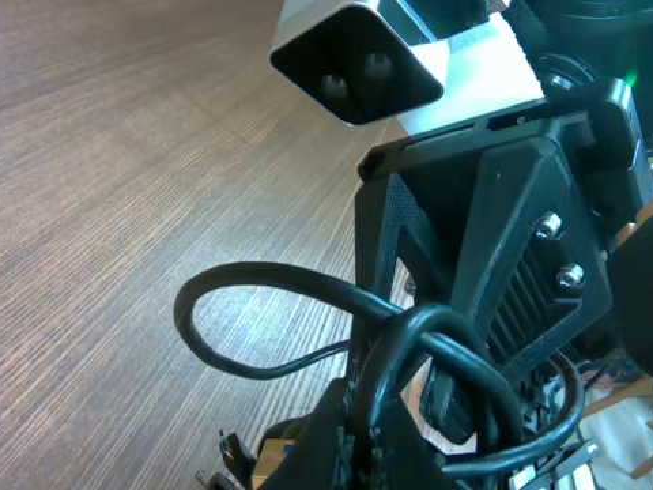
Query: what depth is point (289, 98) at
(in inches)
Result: 23.0
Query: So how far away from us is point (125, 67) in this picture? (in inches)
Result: 18.0
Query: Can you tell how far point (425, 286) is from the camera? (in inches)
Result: 6.6
